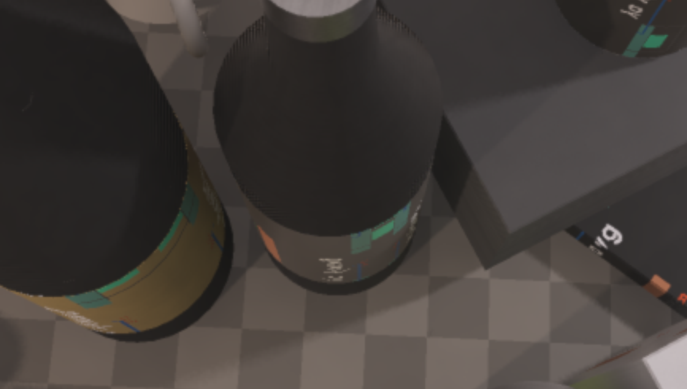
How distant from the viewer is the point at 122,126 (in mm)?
325

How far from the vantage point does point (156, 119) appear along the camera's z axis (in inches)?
13.65

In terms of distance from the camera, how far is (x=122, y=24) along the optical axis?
33.9 centimetres

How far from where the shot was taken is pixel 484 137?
461 mm

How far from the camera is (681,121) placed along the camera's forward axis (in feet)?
1.515

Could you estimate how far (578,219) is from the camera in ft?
1.755

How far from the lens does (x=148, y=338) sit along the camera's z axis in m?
0.543

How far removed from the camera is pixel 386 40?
1.123 ft

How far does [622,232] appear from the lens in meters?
0.545
